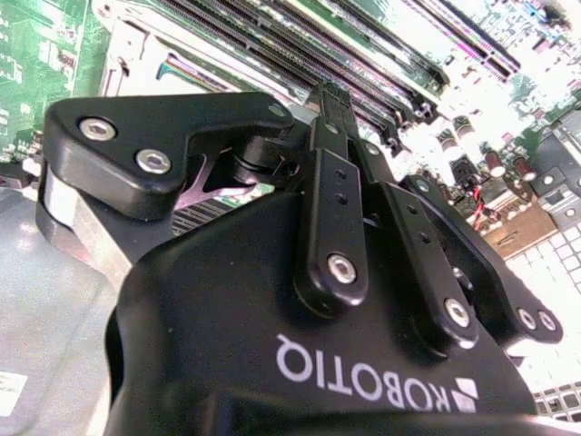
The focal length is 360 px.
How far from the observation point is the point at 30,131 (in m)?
0.182

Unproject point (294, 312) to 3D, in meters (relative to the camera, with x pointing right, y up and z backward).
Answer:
(0.001, -0.019, -0.069)

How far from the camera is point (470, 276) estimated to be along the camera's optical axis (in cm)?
11.4

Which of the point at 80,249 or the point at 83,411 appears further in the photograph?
the point at 83,411

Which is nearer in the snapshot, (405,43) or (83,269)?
(405,43)

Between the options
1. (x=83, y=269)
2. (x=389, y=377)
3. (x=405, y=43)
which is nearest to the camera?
(x=389, y=377)

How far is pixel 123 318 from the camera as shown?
6.3 cm

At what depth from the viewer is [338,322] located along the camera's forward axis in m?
0.072

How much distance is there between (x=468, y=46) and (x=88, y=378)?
0.724 feet

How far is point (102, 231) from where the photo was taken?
0.266 ft

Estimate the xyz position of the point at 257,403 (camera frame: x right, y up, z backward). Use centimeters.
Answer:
(-0.5, -2.8, -5.4)

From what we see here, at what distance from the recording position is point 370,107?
0.520 feet

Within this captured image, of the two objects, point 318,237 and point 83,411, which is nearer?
point 318,237

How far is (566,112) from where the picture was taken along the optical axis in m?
0.156

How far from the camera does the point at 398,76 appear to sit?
14.7cm

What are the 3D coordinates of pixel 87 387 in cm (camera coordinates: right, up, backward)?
(-9.7, -8.3, -17.1)

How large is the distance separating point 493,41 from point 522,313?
0.097 m

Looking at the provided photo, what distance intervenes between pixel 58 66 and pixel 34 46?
1.1 centimetres

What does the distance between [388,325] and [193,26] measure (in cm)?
12.9

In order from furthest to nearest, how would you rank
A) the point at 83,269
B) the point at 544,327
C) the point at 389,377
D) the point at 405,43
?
1. the point at 83,269
2. the point at 405,43
3. the point at 544,327
4. the point at 389,377

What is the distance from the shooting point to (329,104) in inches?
5.77

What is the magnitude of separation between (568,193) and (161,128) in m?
0.174

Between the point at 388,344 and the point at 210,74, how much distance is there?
5.01 inches
